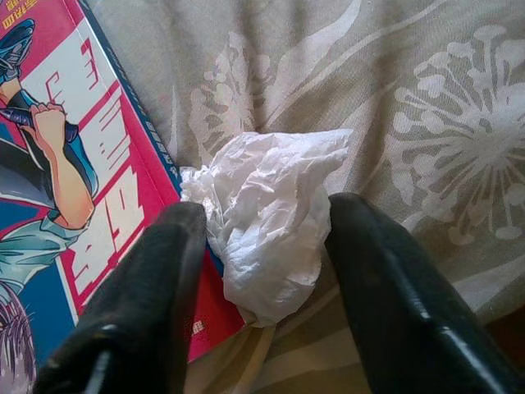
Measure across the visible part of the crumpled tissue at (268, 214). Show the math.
Actual span: about 5.8 cm
Opposite edges: (266, 134), (272, 324)
Apparent span = sqrt((272 - 266)^2 + (324 - 134)^2) = 190 px
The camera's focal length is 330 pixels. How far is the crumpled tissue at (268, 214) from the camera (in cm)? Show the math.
Distance from the camera = focal length * actual span / apparent span = 330 * 5.8 / 190 = 10.1 cm
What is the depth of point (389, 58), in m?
0.128
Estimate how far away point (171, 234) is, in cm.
8.3
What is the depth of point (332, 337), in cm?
11.9
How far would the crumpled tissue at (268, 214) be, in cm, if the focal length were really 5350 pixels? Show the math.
Distance from the camera = focal length * actual span / apparent span = 5350 * 5.8 / 190 = 163.3 cm
